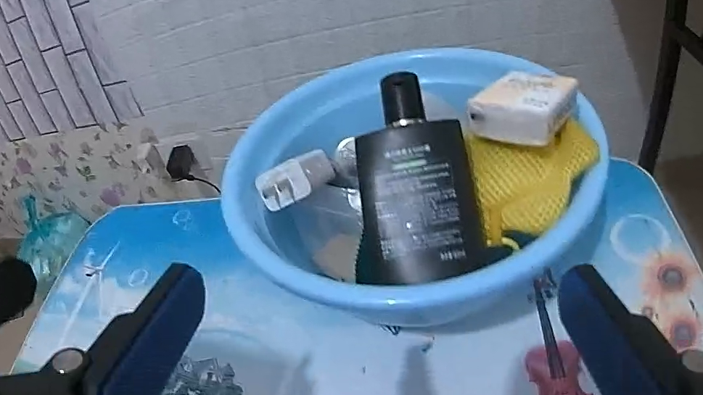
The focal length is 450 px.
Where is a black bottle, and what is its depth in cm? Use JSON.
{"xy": [421, 207], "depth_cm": 22.4}
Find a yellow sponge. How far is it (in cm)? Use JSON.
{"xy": [521, 185], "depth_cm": 22.9}
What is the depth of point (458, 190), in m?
0.23
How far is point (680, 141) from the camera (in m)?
0.92
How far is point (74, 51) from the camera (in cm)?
77.6
